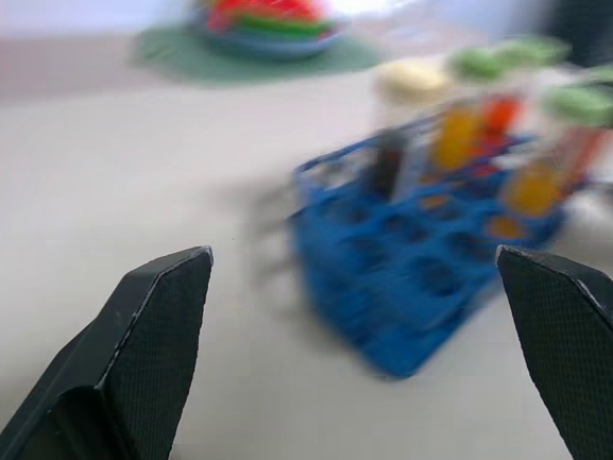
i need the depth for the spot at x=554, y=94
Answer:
about 22.3cm
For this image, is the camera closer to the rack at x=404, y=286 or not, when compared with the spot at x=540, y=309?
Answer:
no
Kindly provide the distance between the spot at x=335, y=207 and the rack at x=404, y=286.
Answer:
about 6.8cm
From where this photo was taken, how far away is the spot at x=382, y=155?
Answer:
about 23.9cm
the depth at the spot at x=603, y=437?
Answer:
about 6.4cm
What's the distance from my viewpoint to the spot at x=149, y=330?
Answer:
about 6.9cm
